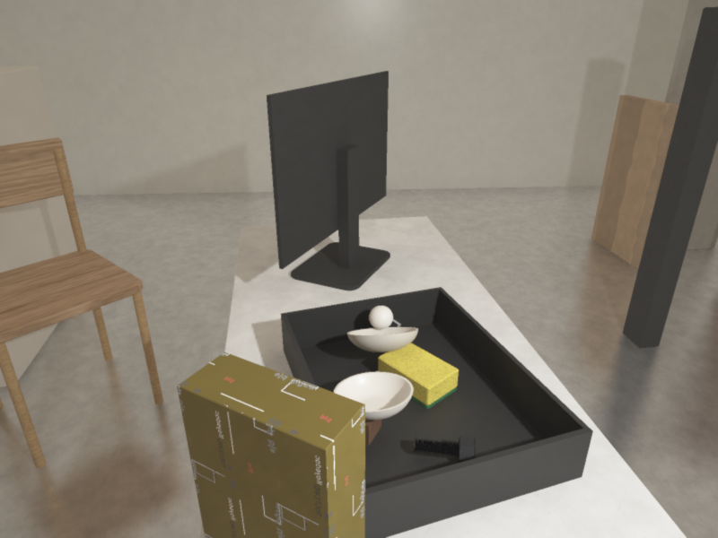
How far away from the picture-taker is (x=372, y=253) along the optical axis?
1.276m

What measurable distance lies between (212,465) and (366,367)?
40.4 centimetres

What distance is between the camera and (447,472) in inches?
22.52

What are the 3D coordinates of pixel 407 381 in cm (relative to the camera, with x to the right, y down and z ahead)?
(6.6, 15.5, 72.4)

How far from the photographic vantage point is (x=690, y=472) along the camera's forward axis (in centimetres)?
152.5

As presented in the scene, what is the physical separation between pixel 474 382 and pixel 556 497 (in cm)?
22.6

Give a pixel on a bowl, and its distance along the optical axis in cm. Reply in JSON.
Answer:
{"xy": [377, 393], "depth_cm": 74.4}

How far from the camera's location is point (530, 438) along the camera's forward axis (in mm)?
717

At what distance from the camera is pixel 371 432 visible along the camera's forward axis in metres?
0.705

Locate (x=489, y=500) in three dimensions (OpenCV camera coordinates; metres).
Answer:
(0.154, 0.273, 0.618)

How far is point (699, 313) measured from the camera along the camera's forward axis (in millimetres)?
2353

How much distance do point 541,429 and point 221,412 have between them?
464 mm

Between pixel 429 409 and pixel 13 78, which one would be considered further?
pixel 13 78

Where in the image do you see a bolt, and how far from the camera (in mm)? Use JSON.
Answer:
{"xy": [449, 449], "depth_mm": 674}

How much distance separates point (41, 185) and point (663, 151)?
2.637m

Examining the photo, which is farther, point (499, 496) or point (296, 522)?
point (499, 496)

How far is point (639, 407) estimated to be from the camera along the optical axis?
5.841 feet

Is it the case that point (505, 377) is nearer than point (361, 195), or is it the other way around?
point (505, 377)

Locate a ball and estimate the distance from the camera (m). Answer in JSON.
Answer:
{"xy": [380, 316], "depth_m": 0.865}

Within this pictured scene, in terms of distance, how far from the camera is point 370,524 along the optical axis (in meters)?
0.566
